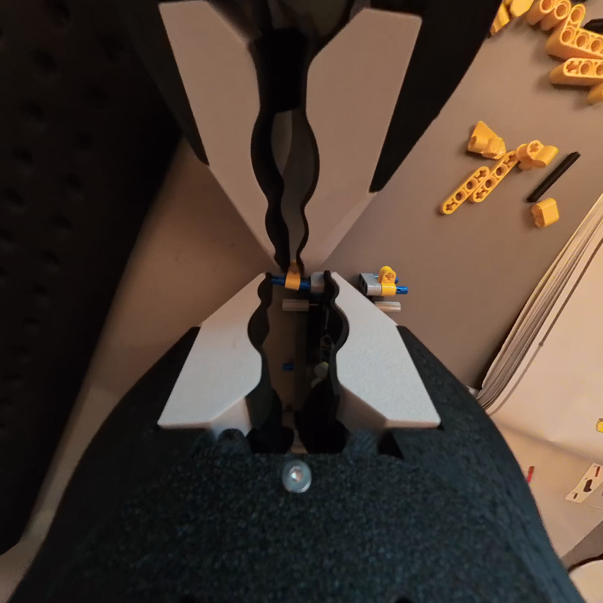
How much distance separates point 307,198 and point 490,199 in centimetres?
12.7

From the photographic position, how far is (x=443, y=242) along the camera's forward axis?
0.16m

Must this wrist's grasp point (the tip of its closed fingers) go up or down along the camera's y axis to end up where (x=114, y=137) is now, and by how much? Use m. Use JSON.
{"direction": "up", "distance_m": 0.066}

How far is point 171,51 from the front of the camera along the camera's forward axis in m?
0.07

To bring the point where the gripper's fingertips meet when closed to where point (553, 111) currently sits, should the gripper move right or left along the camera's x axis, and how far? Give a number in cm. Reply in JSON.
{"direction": "right", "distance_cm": 14.1}

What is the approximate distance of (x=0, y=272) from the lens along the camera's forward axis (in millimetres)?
140

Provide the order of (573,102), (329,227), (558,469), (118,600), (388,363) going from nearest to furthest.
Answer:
(118,600)
(388,363)
(329,227)
(573,102)
(558,469)

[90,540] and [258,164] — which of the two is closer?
[90,540]

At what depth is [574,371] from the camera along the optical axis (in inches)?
6.70

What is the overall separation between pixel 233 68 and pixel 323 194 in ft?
0.14

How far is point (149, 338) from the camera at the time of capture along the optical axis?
0.576 ft

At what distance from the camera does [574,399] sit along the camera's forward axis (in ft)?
0.57

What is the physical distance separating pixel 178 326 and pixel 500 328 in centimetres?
22.5

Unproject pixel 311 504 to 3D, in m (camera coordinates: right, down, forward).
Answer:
(0.002, 0.037, 0.046)

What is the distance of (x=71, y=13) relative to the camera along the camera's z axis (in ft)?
0.36

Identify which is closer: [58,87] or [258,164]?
[258,164]

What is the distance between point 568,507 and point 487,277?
0.777 ft

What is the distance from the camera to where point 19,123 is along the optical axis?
0.12m

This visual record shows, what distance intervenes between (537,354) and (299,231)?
6.86 inches

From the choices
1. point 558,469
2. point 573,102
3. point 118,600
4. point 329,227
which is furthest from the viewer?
point 558,469

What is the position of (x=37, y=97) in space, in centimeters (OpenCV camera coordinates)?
(-12.2, -9.4, 11.7)

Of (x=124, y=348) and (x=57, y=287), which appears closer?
(x=57, y=287)

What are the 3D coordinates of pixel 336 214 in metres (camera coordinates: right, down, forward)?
(0.013, -0.033, 0.097)

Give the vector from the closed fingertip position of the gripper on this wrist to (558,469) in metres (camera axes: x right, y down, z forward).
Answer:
(0.215, 0.155, 0.058)

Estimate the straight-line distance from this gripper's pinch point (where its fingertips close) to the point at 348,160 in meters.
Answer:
0.08

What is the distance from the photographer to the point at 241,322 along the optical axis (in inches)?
3.78

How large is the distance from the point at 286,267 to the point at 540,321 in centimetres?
17.0
